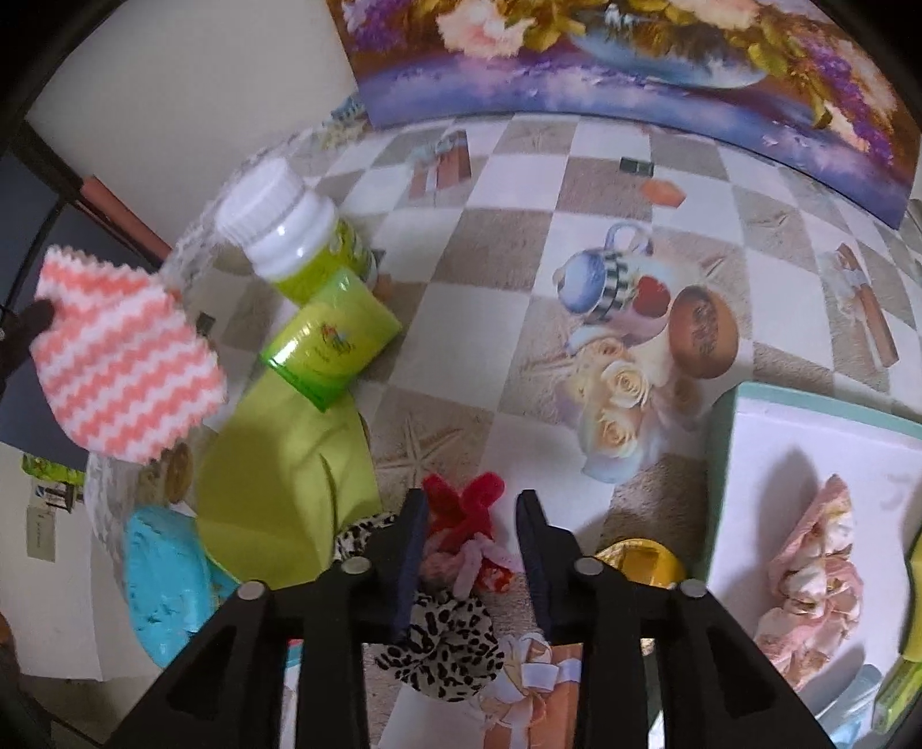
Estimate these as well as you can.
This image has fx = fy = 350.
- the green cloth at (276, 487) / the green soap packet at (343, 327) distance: 4 inches
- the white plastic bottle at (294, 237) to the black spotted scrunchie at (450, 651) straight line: 8 inches
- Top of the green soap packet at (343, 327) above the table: 2 inches
